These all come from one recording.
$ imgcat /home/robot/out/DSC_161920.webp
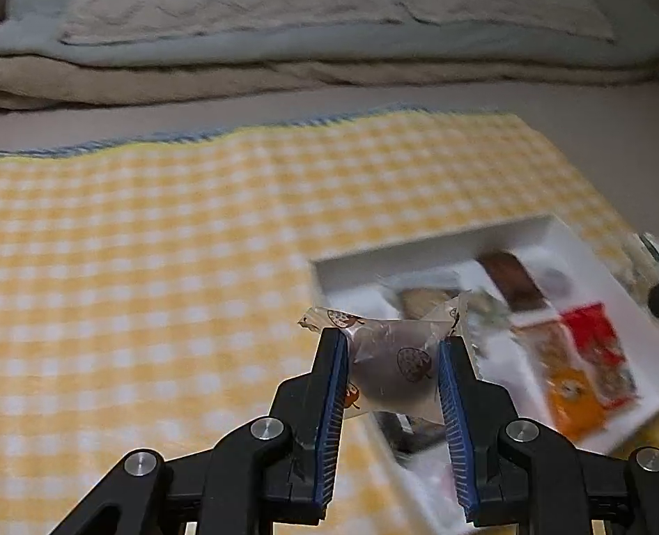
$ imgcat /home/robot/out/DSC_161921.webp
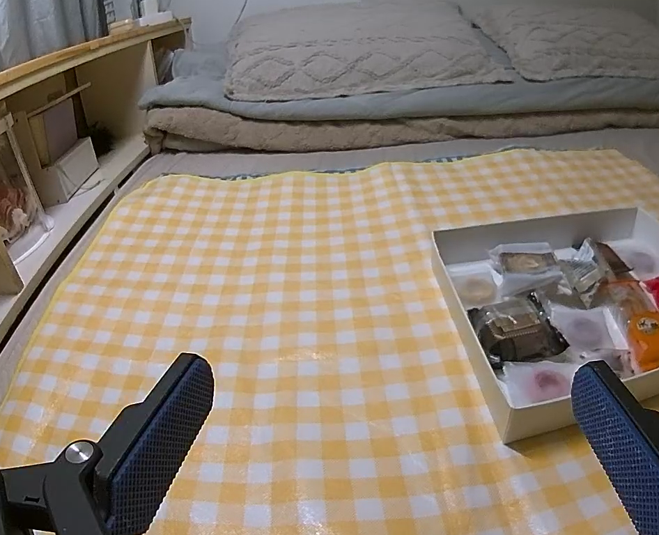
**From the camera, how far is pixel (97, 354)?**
approx. 45.7 cm

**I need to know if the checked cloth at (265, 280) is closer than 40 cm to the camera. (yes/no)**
no

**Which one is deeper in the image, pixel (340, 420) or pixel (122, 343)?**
pixel (122, 343)

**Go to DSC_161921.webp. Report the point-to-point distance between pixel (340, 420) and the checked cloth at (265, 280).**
approx. 25.0 cm

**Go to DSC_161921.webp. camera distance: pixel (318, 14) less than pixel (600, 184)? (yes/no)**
no

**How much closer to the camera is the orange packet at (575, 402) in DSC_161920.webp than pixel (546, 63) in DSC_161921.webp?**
64.2 cm

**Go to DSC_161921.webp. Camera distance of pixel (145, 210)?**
approx. 73.6 cm

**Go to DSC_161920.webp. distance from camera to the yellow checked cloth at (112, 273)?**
approx. 49.1 cm

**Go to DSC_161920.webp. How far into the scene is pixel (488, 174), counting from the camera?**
approx. 66.7 cm

